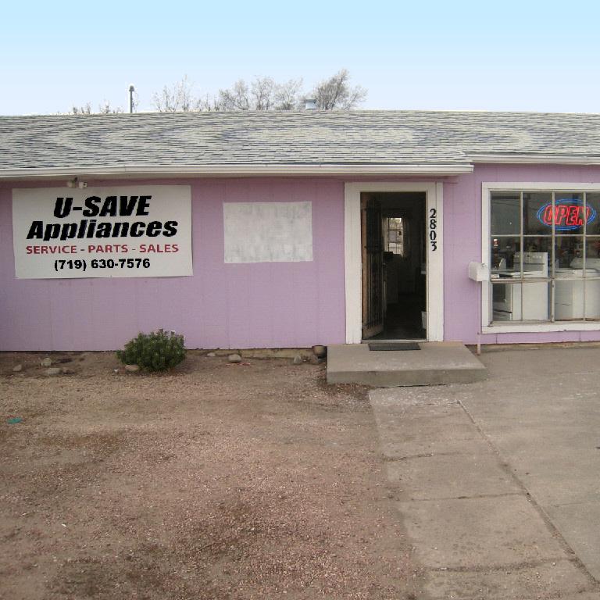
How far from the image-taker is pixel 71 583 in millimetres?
3516

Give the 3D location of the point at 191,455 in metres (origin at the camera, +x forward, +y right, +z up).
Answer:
(5.43, -0.88, -1.26)

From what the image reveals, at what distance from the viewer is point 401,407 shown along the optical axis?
678cm

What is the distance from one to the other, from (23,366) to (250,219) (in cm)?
354

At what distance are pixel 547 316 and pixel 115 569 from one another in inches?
289

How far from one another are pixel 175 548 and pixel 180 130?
7.66 meters

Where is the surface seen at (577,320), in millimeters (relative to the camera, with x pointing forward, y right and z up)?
(9391, 3892, -290)

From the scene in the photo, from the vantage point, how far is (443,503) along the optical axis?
14.6 ft

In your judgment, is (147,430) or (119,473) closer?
(119,473)

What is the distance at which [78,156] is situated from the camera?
883 centimetres

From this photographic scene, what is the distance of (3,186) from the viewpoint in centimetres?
907

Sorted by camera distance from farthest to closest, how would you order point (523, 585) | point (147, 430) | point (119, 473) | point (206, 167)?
point (206, 167) > point (147, 430) > point (119, 473) > point (523, 585)

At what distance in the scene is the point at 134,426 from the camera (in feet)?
20.6

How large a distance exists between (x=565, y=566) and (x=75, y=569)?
265cm

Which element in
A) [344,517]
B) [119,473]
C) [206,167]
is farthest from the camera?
[206,167]

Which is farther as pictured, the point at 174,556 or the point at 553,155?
the point at 553,155

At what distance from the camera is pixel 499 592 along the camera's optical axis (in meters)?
3.37

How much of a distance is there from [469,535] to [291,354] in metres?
5.29

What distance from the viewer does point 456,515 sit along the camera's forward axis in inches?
168

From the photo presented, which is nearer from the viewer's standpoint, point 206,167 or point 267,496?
point 267,496

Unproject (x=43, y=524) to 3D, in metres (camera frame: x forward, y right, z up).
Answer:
(4.20, -1.61, -1.41)

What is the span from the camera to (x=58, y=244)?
29.7 feet

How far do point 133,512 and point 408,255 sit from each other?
1257 cm
